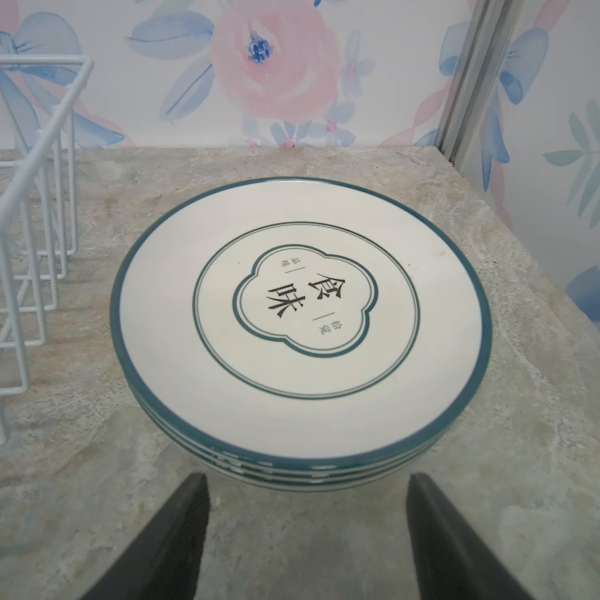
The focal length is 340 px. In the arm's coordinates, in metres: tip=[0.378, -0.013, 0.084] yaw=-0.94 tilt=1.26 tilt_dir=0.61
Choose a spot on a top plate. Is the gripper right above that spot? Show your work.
Top plate: pixel (301, 311)
Where the gripper would land: (293, 553)
Gap right in the image ~ 0.000 m
Gap up in the image ~ 0.102 m
Image right, in the arm's axes = (cos(yaw), sin(yaw)) = (cos(-0.94), sin(-0.94)) = (0.590, -0.808)
Image up, in the arm's axes = (-sin(yaw), cos(yaw)) = (0.808, 0.590)
Move = gap right * image right + gap up * image up = 0.000 * (0.590, -0.808) + 0.102 * (0.808, 0.590) = (0.082, 0.060) m
Target = tip + move = (0.378, -0.013) + (0.082, 0.060) = (0.460, 0.047) m
Distance to move = sqrt(0.082**2 + 0.060**2) = 0.102 m
Lined up (within 0.02 m)? 0.102 >= 0.02, so no
